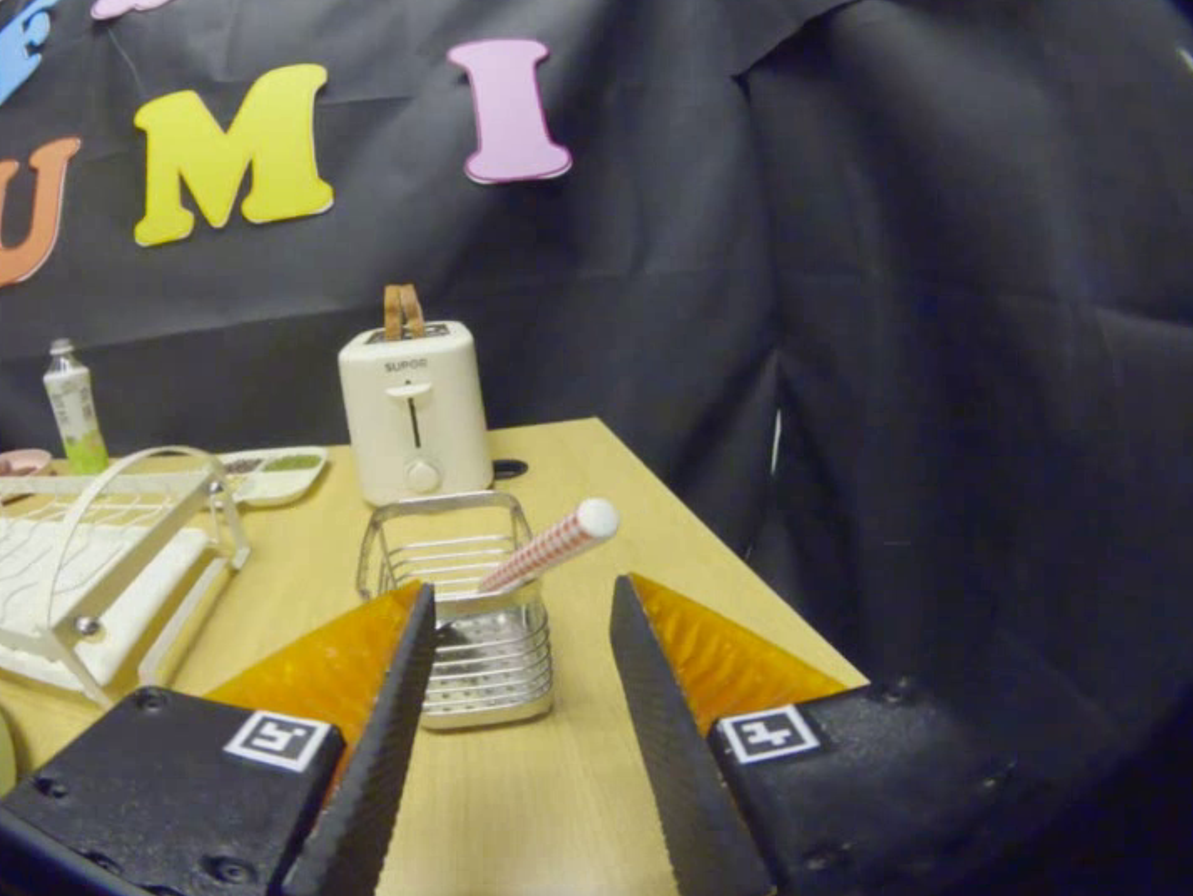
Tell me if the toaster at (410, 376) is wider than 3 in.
Yes.
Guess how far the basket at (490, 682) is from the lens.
19.7 cm, roughly.
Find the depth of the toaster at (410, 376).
44.2 cm, roughly.
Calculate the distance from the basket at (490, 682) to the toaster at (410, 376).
I'd say 30.0 cm.
